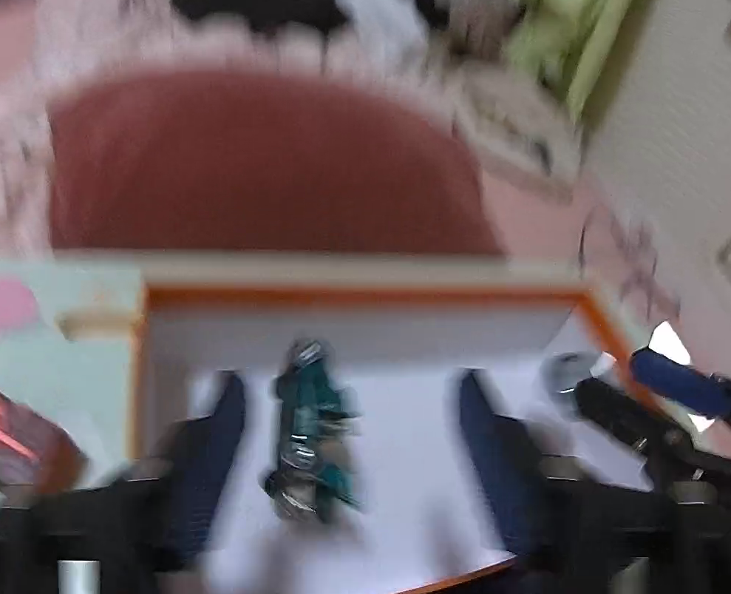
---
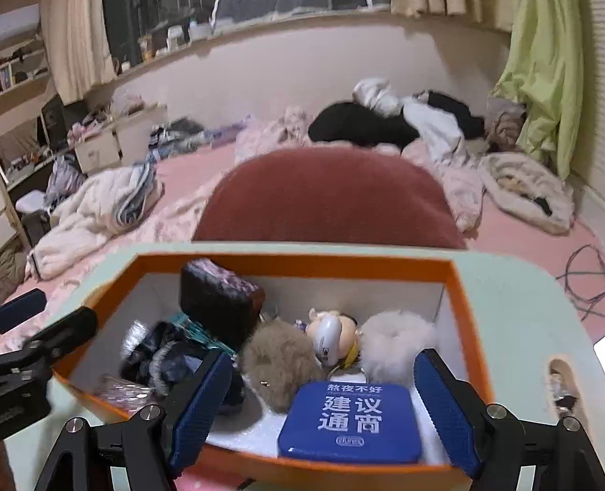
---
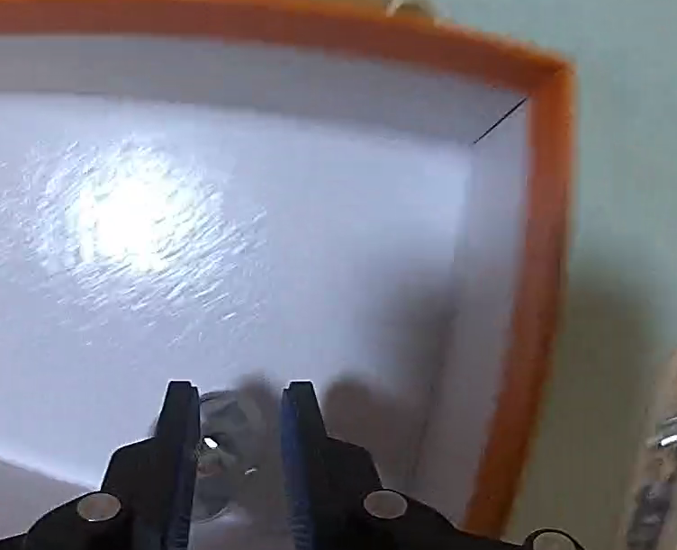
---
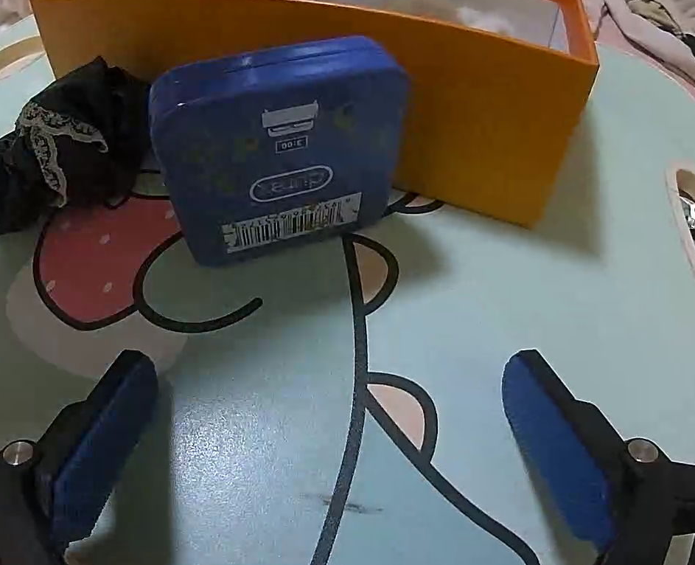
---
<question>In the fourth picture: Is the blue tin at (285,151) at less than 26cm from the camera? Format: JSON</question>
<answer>{"result": true}</answer>
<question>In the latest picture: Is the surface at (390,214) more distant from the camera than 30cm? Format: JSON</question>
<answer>{"result": false}</answer>
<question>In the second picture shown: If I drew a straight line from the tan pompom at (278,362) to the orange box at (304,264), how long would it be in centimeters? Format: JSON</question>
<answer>{"result_cm": 6.7}</answer>
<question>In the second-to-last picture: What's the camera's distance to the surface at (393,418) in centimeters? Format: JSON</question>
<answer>{"result_cm": 17.8}</answer>
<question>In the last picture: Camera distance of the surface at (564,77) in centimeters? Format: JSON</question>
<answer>{"result_cm": 10.5}</answer>
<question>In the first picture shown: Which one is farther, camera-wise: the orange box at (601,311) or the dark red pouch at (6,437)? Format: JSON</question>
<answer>{"result": "orange box"}</answer>
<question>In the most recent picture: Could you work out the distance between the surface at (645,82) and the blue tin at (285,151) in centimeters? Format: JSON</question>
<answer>{"result_cm": 26.2}</answer>
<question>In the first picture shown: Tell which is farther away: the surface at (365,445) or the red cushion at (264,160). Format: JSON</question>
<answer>{"result": "red cushion at (264,160)"}</answer>
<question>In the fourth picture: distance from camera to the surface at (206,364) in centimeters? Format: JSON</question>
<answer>{"result_cm": 12.4}</answer>
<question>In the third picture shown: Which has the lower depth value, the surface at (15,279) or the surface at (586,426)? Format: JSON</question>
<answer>{"result": "surface at (15,279)"}</answer>
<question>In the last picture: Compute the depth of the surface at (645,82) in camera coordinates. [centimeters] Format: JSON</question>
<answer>{"result_cm": 23.1}</answer>
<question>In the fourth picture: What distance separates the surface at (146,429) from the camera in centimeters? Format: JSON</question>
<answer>{"result_cm": 11.1}</answer>
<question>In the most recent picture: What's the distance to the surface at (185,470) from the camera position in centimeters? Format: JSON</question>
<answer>{"result_cm": 10.6}</answer>
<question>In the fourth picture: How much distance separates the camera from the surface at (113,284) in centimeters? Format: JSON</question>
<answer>{"result_cm": 13.8}</answer>
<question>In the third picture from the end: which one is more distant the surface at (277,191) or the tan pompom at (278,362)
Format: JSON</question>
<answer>{"result": "surface at (277,191)"}</answer>
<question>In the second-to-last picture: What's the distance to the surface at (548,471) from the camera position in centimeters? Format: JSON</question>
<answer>{"result_cm": 18.9}</answer>
